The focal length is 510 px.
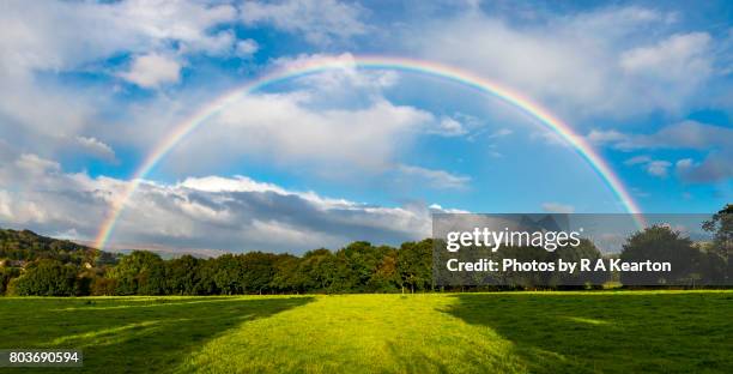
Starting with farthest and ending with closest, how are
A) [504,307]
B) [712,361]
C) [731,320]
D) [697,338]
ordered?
[504,307] > [731,320] > [697,338] > [712,361]

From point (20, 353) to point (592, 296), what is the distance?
62997mm

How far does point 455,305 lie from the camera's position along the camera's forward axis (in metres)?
58.0

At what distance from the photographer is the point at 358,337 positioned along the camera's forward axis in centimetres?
2900

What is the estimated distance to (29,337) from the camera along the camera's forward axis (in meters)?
29.0

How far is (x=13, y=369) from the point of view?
20.0 meters

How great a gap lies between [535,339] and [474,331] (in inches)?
183

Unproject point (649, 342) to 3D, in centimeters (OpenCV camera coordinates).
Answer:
(1375, 753, 2492)

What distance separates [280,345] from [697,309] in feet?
107

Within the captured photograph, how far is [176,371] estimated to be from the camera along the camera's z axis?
64.7 ft

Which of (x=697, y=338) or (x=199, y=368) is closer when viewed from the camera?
(x=199, y=368)

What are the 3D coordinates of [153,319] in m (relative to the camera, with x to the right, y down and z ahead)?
(-17.27, 10.75, 41.72)

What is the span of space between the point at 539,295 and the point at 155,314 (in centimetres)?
5482

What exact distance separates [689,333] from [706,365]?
29.3 feet

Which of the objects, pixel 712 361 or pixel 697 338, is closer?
pixel 712 361

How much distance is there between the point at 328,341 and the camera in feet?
90.6

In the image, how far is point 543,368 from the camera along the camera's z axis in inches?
754

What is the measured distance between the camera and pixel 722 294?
6162 centimetres

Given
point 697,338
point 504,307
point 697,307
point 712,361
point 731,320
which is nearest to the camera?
point 712,361

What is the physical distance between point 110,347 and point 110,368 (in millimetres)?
6115

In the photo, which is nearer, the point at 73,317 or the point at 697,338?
the point at 697,338

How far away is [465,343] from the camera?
84.3 ft

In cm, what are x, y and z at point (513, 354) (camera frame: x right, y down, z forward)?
(636, 724, 2227)
